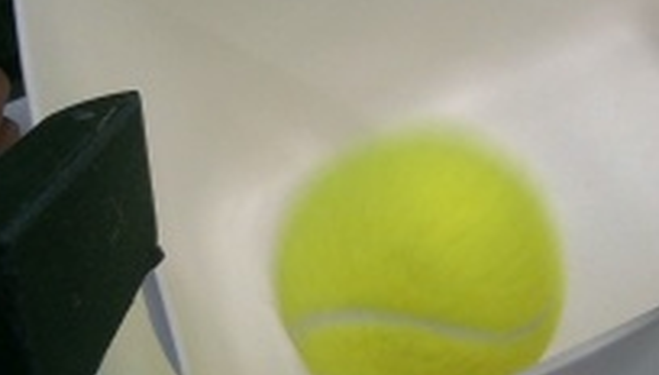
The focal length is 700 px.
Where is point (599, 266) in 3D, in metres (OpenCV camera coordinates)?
(0.106, 0.031, 0.272)

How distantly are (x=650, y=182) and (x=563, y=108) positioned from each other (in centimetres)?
5.2

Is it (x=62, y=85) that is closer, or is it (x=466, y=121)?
(x=62, y=85)

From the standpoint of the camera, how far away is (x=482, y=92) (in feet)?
1.057

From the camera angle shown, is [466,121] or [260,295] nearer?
[260,295]

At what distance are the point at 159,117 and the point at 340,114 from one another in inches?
3.30

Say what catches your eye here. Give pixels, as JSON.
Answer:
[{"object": "ball", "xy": [418, 273]}]

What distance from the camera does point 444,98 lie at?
320mm

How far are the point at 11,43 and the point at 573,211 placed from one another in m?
0.246

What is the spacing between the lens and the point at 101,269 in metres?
0.087

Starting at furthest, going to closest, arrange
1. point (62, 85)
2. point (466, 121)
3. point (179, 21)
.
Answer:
point (466, 121) → point (179, 21) → point (62, 85)

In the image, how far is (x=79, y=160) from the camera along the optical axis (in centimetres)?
8.2

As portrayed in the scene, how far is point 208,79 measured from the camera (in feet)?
0.882

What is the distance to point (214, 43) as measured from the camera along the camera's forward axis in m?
0.262

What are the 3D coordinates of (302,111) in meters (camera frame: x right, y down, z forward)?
(-0.011, -0.033, 0.301)

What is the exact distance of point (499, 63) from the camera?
1.049ft

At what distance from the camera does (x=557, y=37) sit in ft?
1.052

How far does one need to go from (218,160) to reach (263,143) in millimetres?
22
